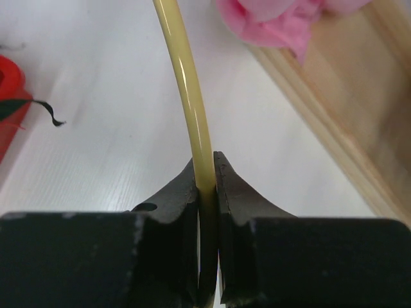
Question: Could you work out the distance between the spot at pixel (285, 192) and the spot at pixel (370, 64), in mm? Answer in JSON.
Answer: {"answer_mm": 290}

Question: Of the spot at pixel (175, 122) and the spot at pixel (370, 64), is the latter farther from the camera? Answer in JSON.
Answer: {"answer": true}

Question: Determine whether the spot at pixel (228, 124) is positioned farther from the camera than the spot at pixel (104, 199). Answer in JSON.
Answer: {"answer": true}

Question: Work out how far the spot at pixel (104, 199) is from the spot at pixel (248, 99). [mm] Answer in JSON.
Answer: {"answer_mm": 256}

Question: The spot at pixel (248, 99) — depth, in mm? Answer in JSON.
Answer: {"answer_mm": 405}

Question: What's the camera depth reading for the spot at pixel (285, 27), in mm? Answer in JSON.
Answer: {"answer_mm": 352}

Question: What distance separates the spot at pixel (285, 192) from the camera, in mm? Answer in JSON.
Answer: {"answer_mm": 392}

